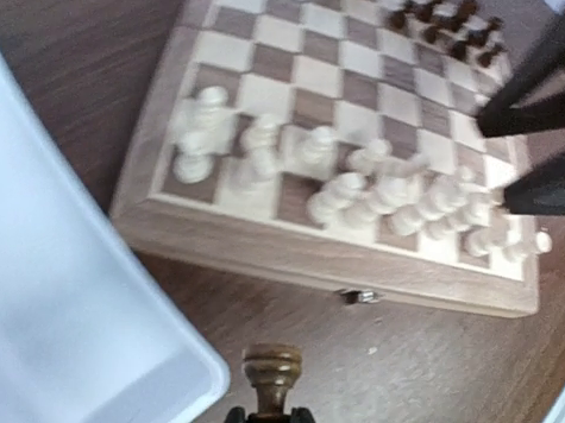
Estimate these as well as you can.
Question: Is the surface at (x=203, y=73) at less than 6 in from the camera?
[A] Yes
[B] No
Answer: [B]

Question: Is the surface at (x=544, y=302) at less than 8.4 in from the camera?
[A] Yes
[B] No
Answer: [B]

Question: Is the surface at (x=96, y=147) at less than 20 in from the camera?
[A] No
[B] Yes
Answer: [B]

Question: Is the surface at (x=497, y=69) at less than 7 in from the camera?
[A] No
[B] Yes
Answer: [A]

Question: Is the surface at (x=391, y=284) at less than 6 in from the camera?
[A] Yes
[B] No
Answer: [B]

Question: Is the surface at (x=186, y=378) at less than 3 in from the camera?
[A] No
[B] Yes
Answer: [A]

